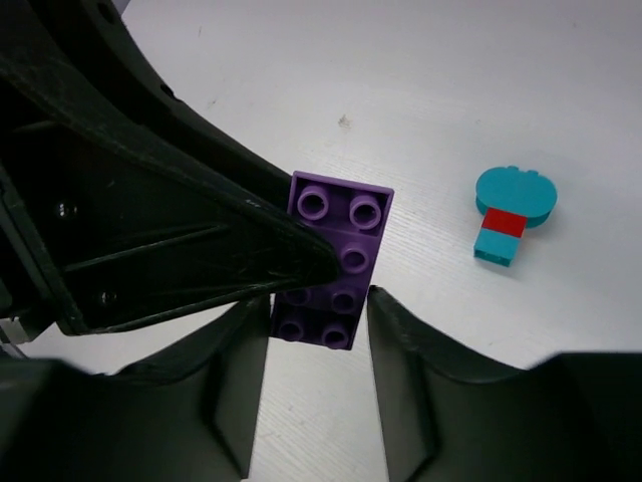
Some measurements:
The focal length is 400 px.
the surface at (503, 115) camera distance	37.9 centimetres
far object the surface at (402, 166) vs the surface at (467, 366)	the surface at (402, 166)
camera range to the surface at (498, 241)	32.1 centimetres
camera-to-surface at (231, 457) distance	8.7 centimetres
